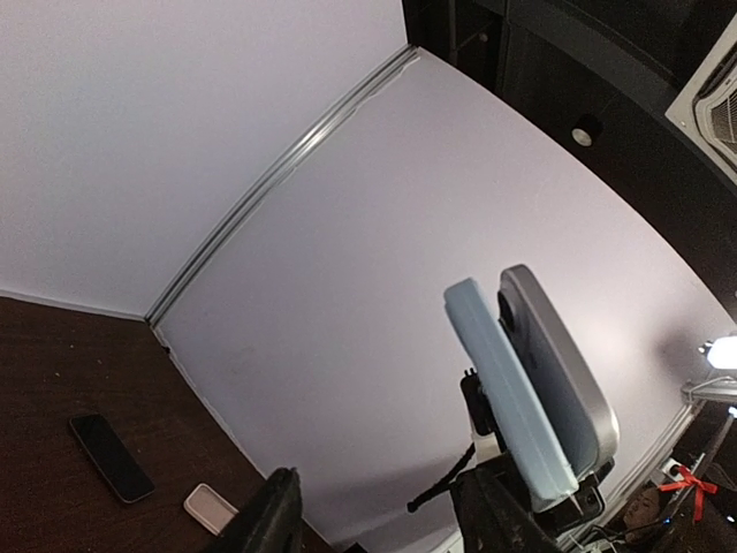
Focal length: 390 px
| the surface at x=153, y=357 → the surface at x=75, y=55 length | 59.3cm. |
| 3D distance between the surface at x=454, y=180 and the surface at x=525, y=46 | 226.3cm. |
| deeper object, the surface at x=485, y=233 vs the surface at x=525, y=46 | The surface at x=525, y=46. |
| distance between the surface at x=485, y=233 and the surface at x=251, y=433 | 65.3cm. |
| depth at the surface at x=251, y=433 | 77.4cm. |
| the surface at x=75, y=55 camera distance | 34.2cm. |
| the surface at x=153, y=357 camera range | 71.5cm. |
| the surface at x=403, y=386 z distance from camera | 73.8cm. |
